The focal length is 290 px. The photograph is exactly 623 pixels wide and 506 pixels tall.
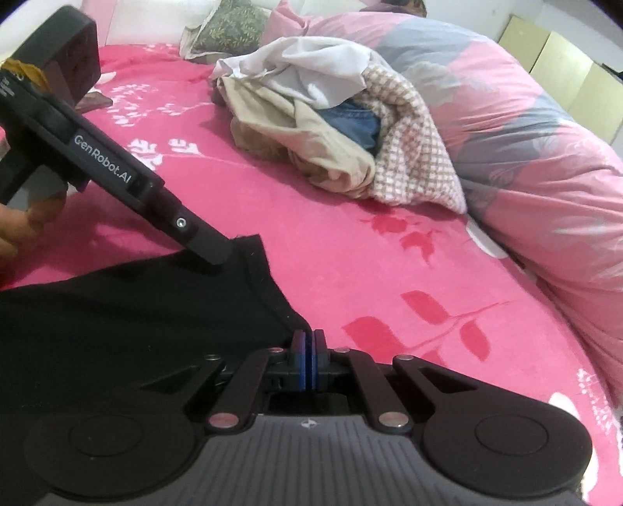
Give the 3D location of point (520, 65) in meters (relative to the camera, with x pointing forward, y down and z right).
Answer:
(0.341, -0.384, 0.401)

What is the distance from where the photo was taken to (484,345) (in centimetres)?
26.9

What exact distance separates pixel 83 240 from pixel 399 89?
35.5 centimetres

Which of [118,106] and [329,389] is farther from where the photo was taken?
[118,106]

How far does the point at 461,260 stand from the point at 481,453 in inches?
15.05

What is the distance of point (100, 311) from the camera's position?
0.442 feet

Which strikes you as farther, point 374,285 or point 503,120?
point 503,120

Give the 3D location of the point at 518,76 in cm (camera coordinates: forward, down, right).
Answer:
(33.6, -34.3, 37.6)

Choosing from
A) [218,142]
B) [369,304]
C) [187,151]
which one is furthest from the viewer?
[218,142]

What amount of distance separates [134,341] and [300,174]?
290 millimetres

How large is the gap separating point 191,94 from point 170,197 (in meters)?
0.428

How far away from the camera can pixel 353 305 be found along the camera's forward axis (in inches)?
9.50

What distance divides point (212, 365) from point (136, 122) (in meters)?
0.367

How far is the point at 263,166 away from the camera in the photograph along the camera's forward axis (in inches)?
13.36

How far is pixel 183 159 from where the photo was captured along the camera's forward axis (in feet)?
0.927

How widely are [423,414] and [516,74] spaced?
1.919 feet

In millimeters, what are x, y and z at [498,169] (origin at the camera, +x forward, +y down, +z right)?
(390, -161, 313)

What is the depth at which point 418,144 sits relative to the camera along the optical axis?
33.2 cm

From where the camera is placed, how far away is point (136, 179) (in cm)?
11.5

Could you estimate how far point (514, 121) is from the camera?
13.26 inches

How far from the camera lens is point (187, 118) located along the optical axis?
358 millimetres

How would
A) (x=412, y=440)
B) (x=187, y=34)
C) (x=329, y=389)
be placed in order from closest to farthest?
1. (x=412, y=440)
2. (x=329, y=389)
3. (x=187, y=34)

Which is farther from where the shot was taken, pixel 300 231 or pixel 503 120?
pixel 503 120
